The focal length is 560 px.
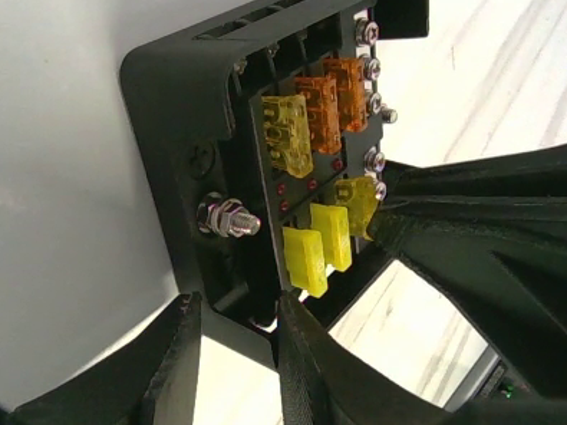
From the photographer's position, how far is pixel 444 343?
0.368m

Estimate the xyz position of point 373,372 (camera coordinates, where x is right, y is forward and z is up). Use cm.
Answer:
(1.5, 9.4, -2.7)

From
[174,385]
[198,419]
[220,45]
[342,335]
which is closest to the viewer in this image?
[174,385]

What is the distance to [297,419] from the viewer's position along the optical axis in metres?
0.099

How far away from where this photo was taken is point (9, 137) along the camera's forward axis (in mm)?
108

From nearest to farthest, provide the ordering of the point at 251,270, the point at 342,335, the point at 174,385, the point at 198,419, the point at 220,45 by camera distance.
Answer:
1. the point at 174,385
2. the point at 220,45
3. the point at 251,270
4. the point at 198,419
5. the point at 342,335

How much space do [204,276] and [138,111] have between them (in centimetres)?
4.2

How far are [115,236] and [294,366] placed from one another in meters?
0.057

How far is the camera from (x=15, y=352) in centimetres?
11.9

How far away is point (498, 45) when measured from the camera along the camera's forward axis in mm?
316

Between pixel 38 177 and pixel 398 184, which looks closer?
pixel 38 177

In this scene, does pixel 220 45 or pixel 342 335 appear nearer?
pixel 220 45

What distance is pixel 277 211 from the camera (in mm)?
133

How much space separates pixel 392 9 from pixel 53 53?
92 mm

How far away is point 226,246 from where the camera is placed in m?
0.137

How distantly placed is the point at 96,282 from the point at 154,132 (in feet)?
0.129

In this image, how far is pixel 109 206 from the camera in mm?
132

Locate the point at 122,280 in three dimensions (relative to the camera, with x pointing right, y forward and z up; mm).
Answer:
(-41, 139, -17)

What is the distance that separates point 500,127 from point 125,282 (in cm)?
28.1

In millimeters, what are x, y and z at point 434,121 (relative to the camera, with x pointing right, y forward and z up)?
(70, 272, 43)

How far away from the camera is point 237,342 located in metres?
0.143

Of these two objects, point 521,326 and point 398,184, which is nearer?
point 521,326
